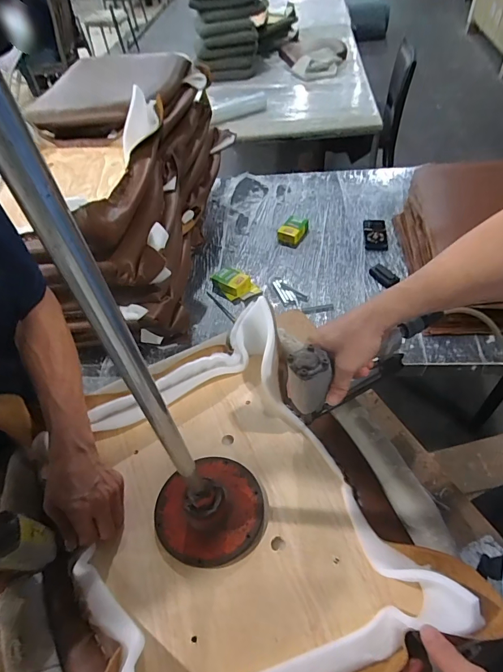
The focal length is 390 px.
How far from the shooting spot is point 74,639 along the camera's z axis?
0.424 meters

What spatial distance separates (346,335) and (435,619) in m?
0.326

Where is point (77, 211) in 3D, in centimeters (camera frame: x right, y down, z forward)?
(-32.7, -22.8, 78.3)

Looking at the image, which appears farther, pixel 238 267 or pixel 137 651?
pixel 238 267

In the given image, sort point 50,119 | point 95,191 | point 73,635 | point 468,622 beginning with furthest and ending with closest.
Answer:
point 50,119, point 95,191, point 73,635, point 468,622

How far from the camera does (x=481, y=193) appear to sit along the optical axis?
4.384 ft

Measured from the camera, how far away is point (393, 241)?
1.420 meters

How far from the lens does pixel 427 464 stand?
1.887ft

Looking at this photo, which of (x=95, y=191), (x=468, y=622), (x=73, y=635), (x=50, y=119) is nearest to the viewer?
(x=468, y=622)

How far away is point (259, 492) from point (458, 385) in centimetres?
147.3

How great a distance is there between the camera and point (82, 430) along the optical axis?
0.515 m

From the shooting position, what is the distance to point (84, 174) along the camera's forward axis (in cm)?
101.1

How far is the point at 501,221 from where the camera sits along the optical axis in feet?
1.340

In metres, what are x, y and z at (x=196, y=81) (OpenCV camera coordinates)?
(-0.173, -0.801, 1.379)

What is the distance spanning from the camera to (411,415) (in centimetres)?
165.4

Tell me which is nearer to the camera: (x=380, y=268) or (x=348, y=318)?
(x=348, y=318)

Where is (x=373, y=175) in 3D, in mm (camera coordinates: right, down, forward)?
(508, -649, 1710)

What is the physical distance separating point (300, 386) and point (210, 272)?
0.987 m

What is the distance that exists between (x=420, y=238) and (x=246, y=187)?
0.799 m

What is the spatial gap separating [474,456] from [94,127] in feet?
5.270

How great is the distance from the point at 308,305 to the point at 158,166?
572 mm

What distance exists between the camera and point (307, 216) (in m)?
1.563
